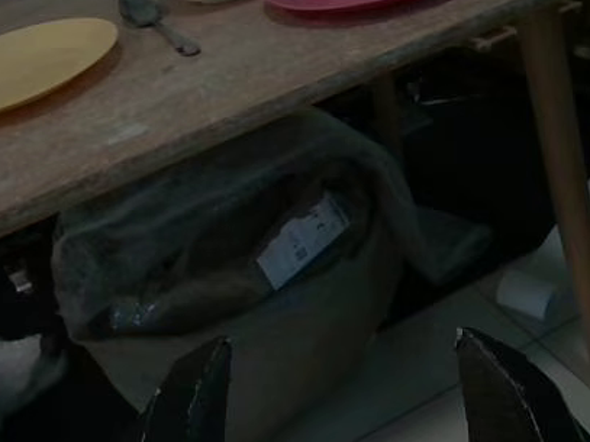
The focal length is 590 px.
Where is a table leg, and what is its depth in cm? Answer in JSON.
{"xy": [541, 29], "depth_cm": 59.0}
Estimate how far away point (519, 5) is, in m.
0.45
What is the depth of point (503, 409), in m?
0.09
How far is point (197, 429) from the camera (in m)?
0.08
